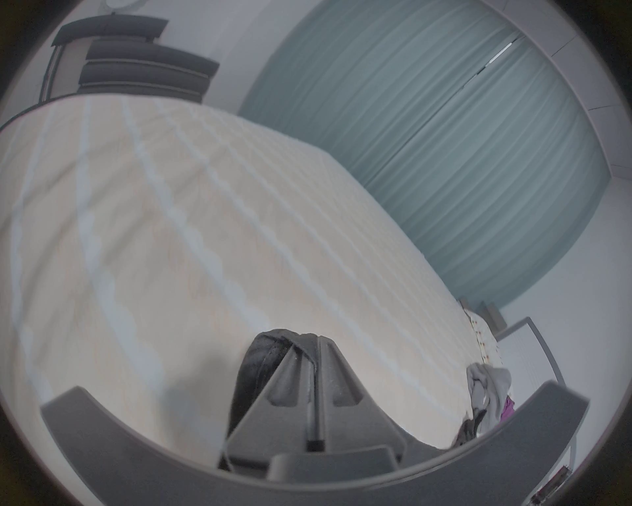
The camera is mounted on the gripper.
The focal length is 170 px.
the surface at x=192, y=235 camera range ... 0.12 metres
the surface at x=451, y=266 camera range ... 1.18 metres
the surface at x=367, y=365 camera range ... 0.16 metres
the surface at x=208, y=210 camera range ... 0.15 metres
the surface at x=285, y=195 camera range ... 0.27 metres
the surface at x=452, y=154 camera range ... 0.91 metres
